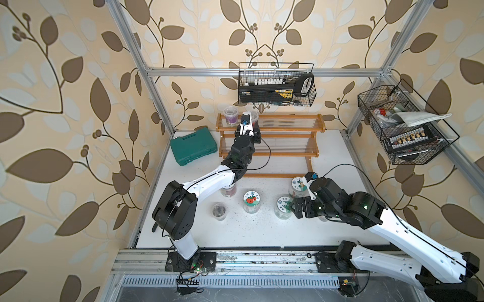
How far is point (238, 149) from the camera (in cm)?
60.5
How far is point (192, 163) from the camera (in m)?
1.072
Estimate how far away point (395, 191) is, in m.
0.880
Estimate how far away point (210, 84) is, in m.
1.005
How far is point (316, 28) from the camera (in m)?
0.801
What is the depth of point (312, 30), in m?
0.808
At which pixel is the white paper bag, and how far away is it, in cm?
(411, 118), 64.9 cm
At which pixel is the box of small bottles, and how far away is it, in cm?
(421, 136), 66.2 cm
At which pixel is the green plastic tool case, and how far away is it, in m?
(193, 147), 1.115 m
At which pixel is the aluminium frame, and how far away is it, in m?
(147, 74), 0.937 m
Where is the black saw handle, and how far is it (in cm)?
(301, 78), 84.0 cm
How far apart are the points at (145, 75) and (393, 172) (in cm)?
131.4
